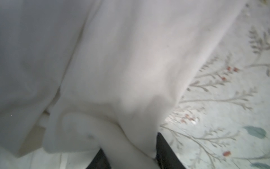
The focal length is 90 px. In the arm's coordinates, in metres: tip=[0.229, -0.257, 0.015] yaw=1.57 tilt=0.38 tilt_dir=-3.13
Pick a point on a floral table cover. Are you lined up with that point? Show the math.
Floral table cover: pixel (219, 117)
Spot straight below the gripper: (134, 137)
Gap right in the image: about 0.087 m
Gap up in the image: about 0.020 m
Image right, in the arm's axes = (cos(yaw), sin(yaw)) = (cos(1.57), sin(1.57)) = (0.001, 1.000)
Image up, in the arm's axes = (-sin(yaw), cos(yaw)) = (-1.000, 0.001)
Move = gap right * image right + gap up * image up = 0.087 * (0.001, 1.000) + 0.020 * (-1.000, 0.001) = (-0.020, 0.087) m
Goal = tip + move = (0.229, -0.257) + (-0.020, 0.087) = (0.209, -0.170) m
Length of the move = sqrt((-0.020)^2 + 0.087^2) = 0.089 m
Lined up (within 0.02 m)? 0.089 >= 0.02, so no
